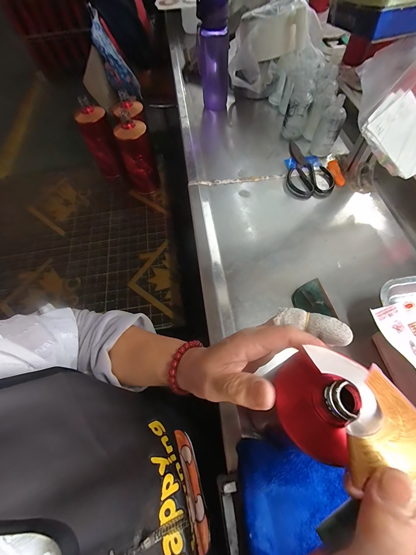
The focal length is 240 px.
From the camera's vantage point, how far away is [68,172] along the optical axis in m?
0.829

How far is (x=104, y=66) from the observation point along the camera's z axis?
1.152 m

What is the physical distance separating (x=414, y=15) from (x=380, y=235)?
0.414 meters

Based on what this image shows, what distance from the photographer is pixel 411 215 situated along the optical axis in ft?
1.763

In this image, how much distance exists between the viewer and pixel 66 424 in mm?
196

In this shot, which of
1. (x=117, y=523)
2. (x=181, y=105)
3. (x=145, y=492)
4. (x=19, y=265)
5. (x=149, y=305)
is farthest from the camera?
(x=181, y=105)

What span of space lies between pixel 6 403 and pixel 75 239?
569mm

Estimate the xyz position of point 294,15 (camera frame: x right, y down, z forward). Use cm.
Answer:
(20.4, -61.8, 57.0)

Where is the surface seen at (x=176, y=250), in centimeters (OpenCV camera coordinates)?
(-9.3, -8.1, 71.2)

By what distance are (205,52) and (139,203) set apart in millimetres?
422

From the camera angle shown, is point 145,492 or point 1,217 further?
point 1,217

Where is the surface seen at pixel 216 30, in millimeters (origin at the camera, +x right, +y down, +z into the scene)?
(20, -599, 586)

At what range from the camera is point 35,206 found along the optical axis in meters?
0.737

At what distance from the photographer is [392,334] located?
1.014 feet

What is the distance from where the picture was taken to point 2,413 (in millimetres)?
173

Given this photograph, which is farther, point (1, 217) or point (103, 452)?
point (1, 217)

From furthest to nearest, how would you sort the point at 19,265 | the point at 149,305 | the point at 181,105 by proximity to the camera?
the point at 181,105, the point at 19,265, the point at 149,305

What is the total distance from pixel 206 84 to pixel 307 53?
267 millimetres

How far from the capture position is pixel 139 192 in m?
0.732

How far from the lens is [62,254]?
25.59 inches

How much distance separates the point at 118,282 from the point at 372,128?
0.604 metres

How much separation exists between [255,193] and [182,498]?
549 millimetres

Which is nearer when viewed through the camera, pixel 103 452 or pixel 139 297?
pixel 103 452
